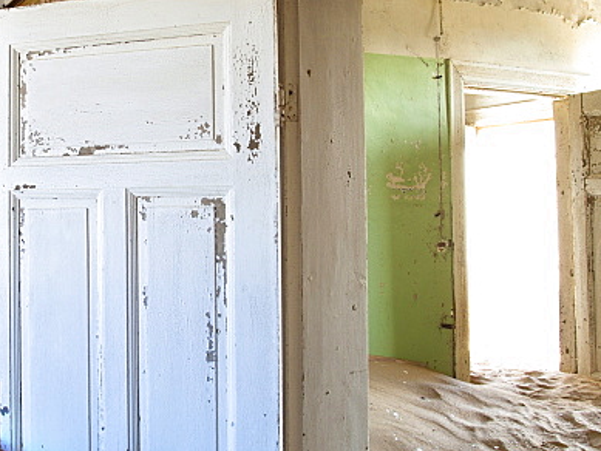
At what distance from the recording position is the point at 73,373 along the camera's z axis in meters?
2.25

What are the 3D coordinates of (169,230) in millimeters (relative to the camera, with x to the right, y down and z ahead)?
(-403, 16, 2124)

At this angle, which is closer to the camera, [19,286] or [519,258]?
[19,286]

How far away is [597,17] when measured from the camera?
18.5ft

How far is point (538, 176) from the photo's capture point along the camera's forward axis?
1068 centimetres

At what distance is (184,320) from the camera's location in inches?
84.0

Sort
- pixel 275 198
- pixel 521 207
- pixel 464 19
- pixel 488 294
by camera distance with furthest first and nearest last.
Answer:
pixel 521 207 > pixel 488 294 > pixel 464 19 > pixel 275 198

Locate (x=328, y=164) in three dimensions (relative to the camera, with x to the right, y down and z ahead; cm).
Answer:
(7, -19, 219)

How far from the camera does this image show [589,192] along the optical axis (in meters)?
5.14

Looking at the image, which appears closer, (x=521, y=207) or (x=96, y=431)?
(x=96, y=431)

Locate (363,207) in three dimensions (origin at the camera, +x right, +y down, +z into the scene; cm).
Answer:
(18, -6, 229)

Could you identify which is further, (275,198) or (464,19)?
(464,19)

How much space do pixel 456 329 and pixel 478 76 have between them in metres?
1.68

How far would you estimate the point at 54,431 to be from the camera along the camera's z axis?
2.27m

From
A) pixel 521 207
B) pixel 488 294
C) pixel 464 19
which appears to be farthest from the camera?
pixel 521 207

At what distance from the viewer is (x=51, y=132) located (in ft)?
7.28

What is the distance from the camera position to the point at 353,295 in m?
2.27

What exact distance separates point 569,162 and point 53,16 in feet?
13.0

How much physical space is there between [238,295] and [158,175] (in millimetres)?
432

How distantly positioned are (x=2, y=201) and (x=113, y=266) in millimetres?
478

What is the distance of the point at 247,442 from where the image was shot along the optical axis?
2.07 metres

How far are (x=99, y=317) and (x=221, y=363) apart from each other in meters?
0.43

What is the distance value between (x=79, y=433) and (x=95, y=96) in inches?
42.7
